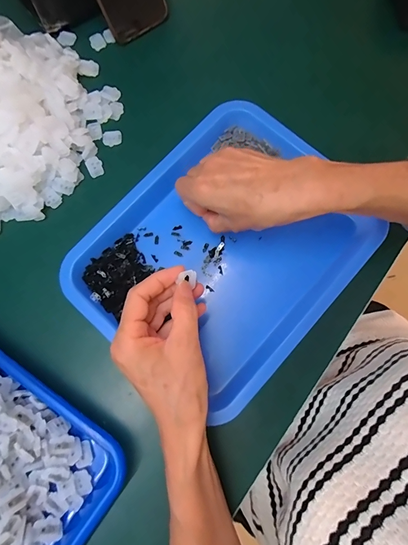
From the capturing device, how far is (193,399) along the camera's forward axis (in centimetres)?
23.5

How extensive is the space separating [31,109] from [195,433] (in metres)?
0.343

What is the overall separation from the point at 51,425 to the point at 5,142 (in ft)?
0.910

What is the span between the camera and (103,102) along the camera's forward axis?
0.381 meters

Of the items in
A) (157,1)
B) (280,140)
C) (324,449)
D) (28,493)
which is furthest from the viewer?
(157,1)

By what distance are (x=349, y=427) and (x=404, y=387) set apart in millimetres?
51

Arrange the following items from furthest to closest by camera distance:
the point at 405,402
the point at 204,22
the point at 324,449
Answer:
the point at 204,22, the point at 324,449, the point at 405,402

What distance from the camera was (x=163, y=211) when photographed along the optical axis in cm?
36.2

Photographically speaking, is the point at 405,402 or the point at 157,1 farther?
the point at 157,1

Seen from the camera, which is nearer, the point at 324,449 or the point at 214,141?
the point at 324,449

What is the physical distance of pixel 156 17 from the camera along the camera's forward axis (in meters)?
0.401

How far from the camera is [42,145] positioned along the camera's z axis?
1.114 feet

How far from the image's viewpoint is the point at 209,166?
11.36 inches

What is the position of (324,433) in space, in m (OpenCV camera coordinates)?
(0.102, 0.136, 0.275)

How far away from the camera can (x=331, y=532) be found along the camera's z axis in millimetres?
205

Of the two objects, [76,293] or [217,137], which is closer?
[76,293]

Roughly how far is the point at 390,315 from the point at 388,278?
73.2 centimetres

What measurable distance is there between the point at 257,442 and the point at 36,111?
0.404m

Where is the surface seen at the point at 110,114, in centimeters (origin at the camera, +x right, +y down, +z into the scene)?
(-11.0, -18.5, 38.0)

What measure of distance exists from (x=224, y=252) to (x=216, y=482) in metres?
0.210

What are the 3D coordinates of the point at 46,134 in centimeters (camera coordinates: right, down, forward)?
(-16.5, -14.4, 34.0)

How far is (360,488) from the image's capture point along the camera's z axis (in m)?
0.211

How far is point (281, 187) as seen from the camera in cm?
25.8
